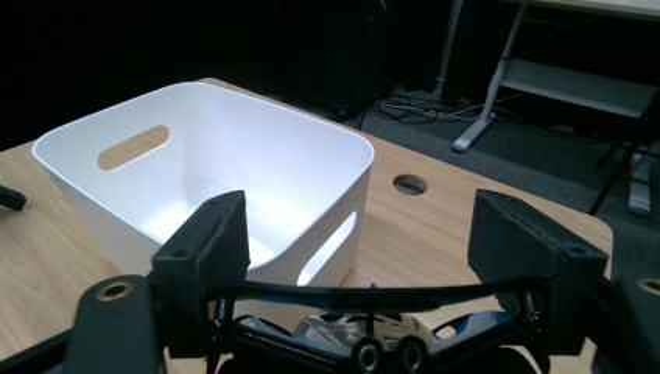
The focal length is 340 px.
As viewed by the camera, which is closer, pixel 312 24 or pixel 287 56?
pixel 312 24

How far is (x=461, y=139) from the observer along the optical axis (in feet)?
5.729

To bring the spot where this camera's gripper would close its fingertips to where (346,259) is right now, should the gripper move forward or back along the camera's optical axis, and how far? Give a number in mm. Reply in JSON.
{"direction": "forward", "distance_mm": 208}

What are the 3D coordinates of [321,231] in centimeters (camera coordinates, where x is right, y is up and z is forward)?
(-0.5, -3.0, 23.1)

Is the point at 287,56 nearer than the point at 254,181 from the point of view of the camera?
No

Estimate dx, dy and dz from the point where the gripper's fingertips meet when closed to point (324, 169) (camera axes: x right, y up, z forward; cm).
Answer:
(-1.3, 2.8, 23.6)

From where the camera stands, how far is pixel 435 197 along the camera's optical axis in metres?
0.468

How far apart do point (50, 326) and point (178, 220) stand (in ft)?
0.513

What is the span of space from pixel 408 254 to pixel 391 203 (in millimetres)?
89

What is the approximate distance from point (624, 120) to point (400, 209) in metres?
1.962

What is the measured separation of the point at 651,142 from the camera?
1567mm

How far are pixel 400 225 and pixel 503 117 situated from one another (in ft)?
6.207

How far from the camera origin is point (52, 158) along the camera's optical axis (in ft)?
0.956

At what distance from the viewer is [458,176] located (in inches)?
19.88

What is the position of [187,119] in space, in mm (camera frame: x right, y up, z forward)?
(-167, 81, 399)

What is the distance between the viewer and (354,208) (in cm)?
27.5

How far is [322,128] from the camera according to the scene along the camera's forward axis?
0.322 meters

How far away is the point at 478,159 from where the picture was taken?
65.31 inches

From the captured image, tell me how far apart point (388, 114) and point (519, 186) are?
2.728 ft

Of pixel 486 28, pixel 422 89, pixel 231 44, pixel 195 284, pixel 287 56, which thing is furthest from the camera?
pixel 422 89

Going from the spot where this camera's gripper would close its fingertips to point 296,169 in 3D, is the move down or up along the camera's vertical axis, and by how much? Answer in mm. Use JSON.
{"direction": "up", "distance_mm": 29}

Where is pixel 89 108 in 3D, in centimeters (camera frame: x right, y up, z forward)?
(-83.7, 27.9, 117.4)

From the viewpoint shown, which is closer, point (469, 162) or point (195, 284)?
point (195, 284)

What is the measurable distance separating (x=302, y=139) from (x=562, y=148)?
189.0 centimetres

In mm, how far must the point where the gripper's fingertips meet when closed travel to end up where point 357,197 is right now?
160

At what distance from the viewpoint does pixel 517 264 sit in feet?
0.262

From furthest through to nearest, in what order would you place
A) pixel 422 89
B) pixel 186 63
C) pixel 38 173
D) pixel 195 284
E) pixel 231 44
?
pixel 422 89
pixel 231 44
pixel 186 63
pixel 38 173
pixel 195 284
